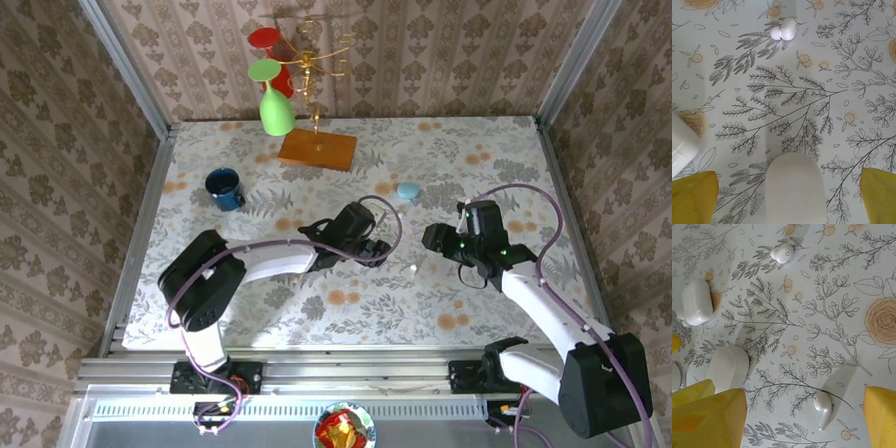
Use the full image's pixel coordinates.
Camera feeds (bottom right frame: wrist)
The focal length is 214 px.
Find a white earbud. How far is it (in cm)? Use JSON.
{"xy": [822, 406], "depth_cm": 18.2}
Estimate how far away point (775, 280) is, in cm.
23.5
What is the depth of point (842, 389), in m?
0.186
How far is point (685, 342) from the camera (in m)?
0.307
